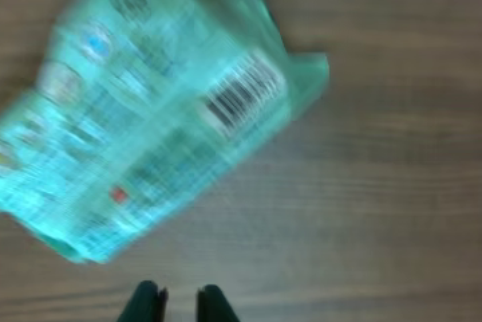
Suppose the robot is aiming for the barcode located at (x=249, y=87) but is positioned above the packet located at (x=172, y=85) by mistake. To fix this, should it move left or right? right
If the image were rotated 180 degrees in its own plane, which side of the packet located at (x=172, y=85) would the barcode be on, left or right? left
